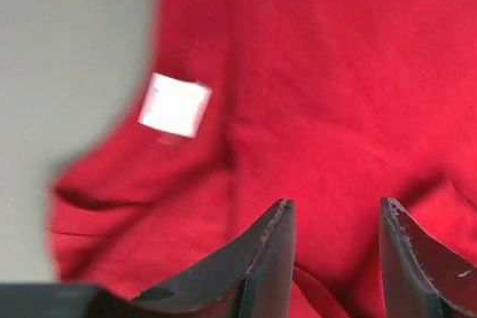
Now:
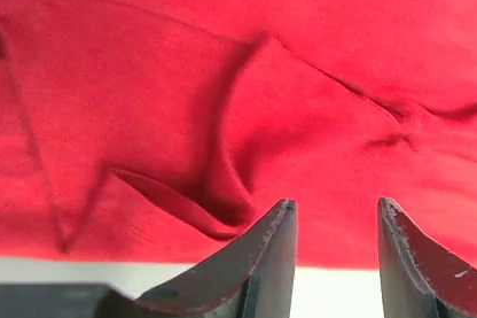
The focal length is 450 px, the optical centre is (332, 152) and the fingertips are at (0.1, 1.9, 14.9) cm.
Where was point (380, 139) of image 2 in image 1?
out of view
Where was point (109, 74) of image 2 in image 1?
[304, 189]
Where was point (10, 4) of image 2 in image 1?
[250, 131]
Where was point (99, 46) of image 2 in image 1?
[302, 167]
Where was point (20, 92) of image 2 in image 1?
[236, 198]
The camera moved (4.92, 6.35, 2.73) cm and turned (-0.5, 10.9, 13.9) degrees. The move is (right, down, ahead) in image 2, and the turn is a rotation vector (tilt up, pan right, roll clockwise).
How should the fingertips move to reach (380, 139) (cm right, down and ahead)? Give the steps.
In image 1: out of view, so can't triangulate
Depth ≈ 28.4 cm
Right of the camera = (x - centre x) * depth / focal length = (380 - 332) * 28.4 / 450 = 3.0 cm
Down from the camera = (y - centre y) * depth / focal length = (139 - 152) * 28.4 / 450 = -0.8 cm
Offset = (right, down, depth) - fingertips = (3.0, -0.8, 28.4) - (0.1, 1.9, 14.9) = (2.9, -2.7, 13.5) cm
Between the fingers? no
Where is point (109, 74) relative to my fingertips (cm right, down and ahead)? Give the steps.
In image 1: (304, 189)
Lens distortion: small
With the camera's turn undone = (304, 189) rotated by (0.5, -10.9, -13.9) degrees = (227, 202)
Shift in y = 202 - 74 = 128 px
Pixels from centre = 202 - 152 = 50 px
Depth = (focal length * move down - pixels from centre * move ahead) / shift = (450 * 6.35 - 50 * 2.73) / 128 = (2857.5 - 136.5) / 128 = 2721 / 128 = 21.3 cm
Right of the camera = (x - centre x) * depth / focal length = (109 - 332) * 21.3 / 450 = -10.6 cm
Down from the camera = (y - centre y) * depth / focal length = (74 - 152) * 21.3 / 450 = -3.7 cm
Offset = (right, down, depth) - fingertips = (-10.6, -3.7, 21.3) - (0.1, 1.9, 14.9) = (-10.7, -5.6, 6.4) cm
Between the fingers? no
